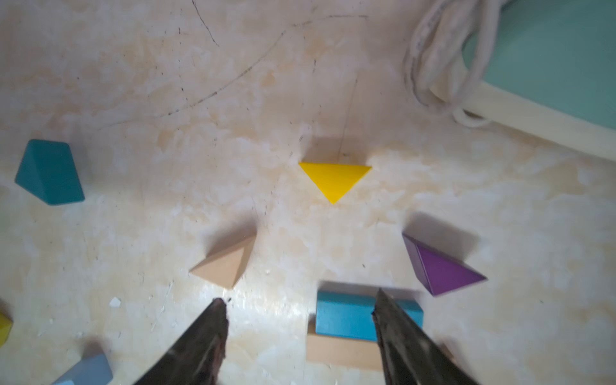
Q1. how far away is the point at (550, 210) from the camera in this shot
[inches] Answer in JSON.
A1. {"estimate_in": 7.2}

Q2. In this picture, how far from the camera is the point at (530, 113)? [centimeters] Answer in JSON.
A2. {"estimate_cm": 15.1}

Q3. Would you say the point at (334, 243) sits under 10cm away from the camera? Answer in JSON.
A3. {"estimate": false}

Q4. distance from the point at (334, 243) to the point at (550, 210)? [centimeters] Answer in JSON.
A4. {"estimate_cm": 18.5}

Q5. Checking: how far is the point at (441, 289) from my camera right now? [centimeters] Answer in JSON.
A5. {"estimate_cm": 16.7}

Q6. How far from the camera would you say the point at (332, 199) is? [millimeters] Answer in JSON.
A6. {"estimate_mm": 170}

